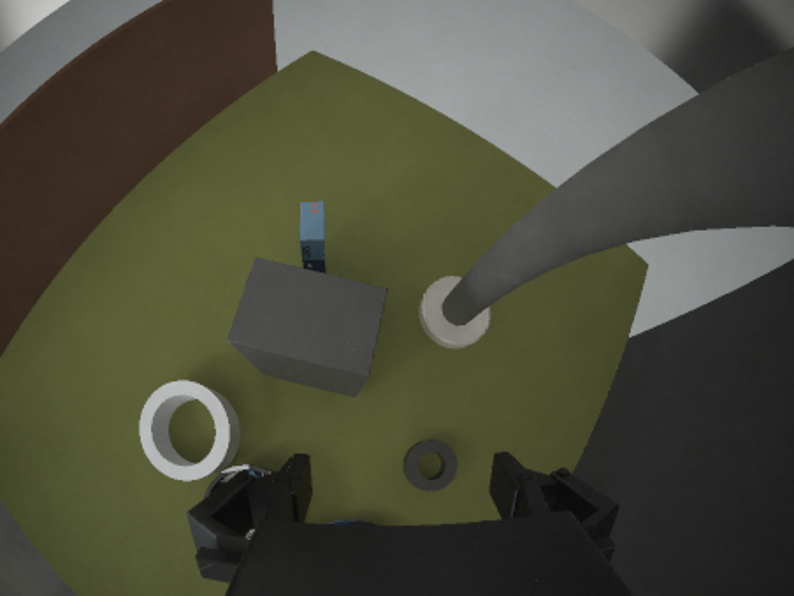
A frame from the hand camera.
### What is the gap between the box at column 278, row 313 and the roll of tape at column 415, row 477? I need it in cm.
8.6 cm

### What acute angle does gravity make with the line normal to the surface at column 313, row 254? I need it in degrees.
90°

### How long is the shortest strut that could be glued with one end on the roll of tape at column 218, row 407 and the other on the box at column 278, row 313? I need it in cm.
5.3 cm

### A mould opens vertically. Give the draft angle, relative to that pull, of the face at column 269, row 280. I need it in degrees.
90°

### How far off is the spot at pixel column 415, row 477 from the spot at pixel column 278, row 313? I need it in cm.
24.1 cm

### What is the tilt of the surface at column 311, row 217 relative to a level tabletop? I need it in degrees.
0°

